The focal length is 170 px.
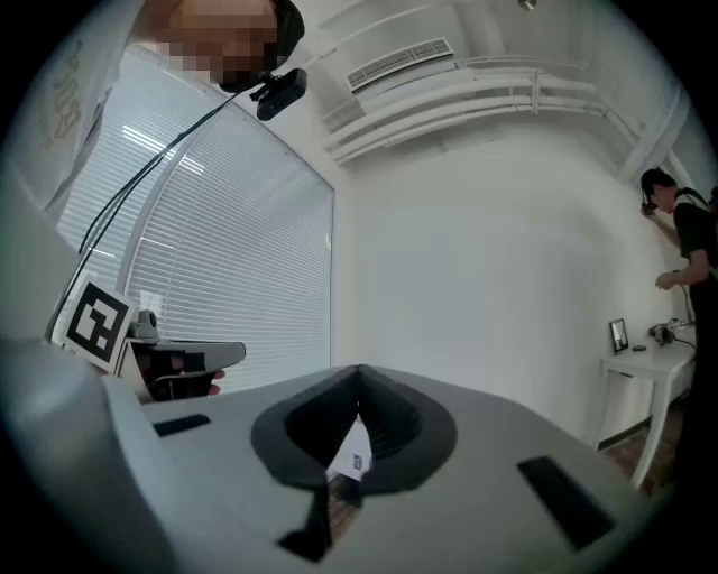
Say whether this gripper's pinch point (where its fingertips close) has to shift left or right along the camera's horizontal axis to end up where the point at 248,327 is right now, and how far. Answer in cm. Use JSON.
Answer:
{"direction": "left", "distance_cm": 49.7}

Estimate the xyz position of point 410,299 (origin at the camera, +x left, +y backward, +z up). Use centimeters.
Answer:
(-35.7, -117.6, -10.2)

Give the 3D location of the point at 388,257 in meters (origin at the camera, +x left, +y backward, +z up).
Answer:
(-0.230, -1.327, 0.226)

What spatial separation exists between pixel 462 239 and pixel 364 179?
47.32 inches

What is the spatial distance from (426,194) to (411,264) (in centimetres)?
62.2

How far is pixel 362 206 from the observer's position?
5.143 ft

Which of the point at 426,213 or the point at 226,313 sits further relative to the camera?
the point at 426,213

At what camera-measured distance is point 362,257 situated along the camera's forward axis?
1.448 m

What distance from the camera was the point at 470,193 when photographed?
1072mm

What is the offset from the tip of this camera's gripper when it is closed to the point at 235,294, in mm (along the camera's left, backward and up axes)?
(542, -542, 15)

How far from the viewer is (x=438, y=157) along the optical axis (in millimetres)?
1258

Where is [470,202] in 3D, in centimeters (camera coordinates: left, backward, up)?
(-83.0, -106.4, 62.5)

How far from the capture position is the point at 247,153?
705 millimetres

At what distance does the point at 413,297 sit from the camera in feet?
3.826

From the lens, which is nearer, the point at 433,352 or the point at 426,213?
the point at 433,352

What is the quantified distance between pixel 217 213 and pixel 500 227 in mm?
1644

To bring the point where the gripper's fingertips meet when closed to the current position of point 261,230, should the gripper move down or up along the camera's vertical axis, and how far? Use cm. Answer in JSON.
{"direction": "up", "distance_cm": 34.2}

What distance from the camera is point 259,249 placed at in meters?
0.774

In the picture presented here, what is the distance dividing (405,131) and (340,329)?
1.730 m

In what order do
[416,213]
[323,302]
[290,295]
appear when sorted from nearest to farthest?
[290,295] < [323,302] < [416,213]

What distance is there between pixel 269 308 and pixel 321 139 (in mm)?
1600

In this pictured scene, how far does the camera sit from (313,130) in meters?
1.218

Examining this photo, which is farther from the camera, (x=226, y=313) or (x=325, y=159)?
(x=325, y=159)

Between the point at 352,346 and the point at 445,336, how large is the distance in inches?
27.15

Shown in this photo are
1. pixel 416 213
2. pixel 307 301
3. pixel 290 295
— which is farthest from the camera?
pixel 416 213

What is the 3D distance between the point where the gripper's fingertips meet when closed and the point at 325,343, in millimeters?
1048

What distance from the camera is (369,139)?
1.229m
